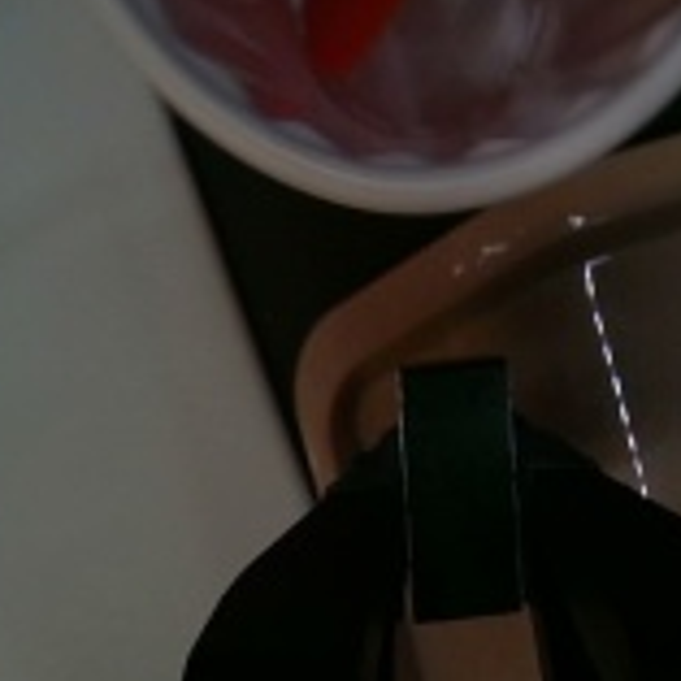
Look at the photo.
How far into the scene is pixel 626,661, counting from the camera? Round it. Its depth is about 7 cm.
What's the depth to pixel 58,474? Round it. Approximately 20 cm.
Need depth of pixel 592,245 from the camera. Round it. The depth is 17 cm.
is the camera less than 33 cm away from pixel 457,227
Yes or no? yes
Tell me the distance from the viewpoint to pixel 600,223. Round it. Pixel 600,223 sits about 17 cm away.
